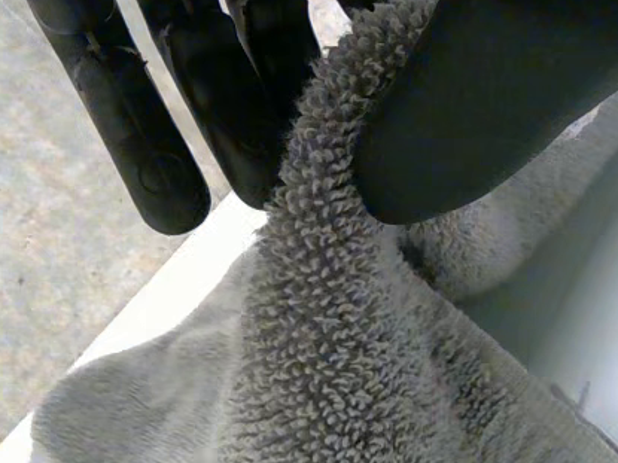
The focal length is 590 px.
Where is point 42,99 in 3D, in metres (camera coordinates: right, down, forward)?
(-0.282, -0.141, 0.627)

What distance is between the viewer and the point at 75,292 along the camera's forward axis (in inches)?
25.20

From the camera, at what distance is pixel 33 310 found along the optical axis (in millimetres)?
621

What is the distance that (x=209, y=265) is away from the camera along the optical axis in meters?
0.597

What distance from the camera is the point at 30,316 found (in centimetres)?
62.0

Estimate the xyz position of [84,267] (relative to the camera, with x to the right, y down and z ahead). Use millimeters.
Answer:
(-242, 38, 645)

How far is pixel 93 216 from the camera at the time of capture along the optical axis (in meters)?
0.650

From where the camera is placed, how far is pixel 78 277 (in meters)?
0.642

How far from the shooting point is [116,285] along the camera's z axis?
0.661m

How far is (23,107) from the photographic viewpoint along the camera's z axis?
617 mm

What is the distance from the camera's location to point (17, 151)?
2.017 ft
